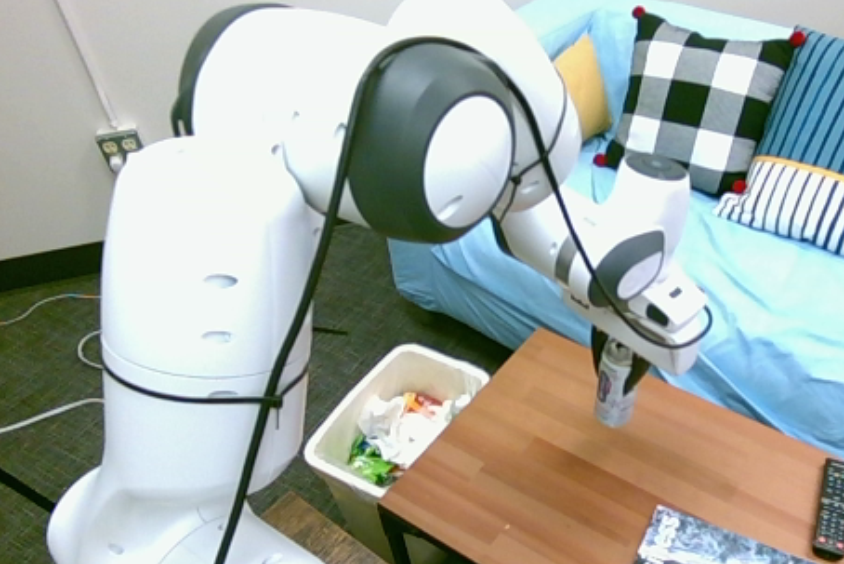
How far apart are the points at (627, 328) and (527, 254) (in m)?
0.20
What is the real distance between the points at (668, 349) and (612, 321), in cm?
8.7
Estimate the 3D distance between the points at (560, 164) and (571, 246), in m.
0.20
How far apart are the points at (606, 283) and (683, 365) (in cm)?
19.8
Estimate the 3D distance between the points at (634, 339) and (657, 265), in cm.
16.0
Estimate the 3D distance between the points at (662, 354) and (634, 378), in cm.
8.6
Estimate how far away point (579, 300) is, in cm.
97.1
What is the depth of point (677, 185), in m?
0.77
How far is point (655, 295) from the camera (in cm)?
85.1
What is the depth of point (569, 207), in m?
0.77
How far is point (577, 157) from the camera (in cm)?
57.0
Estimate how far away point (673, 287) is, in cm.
86.3
